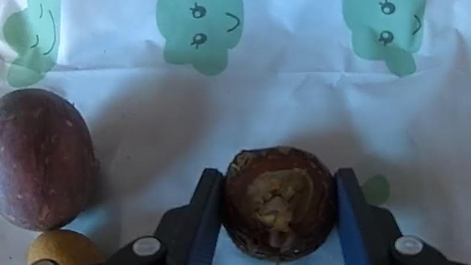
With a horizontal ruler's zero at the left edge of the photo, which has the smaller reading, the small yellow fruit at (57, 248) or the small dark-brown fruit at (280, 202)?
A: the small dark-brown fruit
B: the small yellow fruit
B
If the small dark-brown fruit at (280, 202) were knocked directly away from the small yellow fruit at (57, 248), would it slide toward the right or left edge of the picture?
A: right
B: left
A
